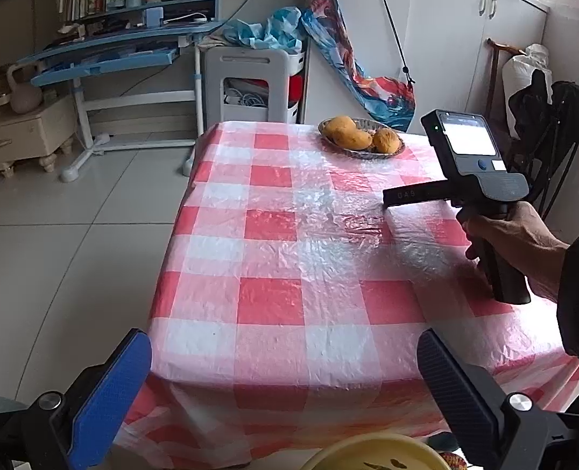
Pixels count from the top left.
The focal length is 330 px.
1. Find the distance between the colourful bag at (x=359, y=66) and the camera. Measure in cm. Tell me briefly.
Maybe 121.7 cm.
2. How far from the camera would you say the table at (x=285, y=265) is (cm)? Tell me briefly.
Maybe 32.3 cm.
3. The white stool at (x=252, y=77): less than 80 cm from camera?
no
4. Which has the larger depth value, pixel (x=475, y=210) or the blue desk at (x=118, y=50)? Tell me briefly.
Probably the blue desk at (x=118, y=50).
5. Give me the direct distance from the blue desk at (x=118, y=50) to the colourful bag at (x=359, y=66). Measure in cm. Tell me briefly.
About 93.5 cm, straight-line.
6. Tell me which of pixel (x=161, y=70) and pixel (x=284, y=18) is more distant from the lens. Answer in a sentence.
Pixel (x=161, y=70) is further away.
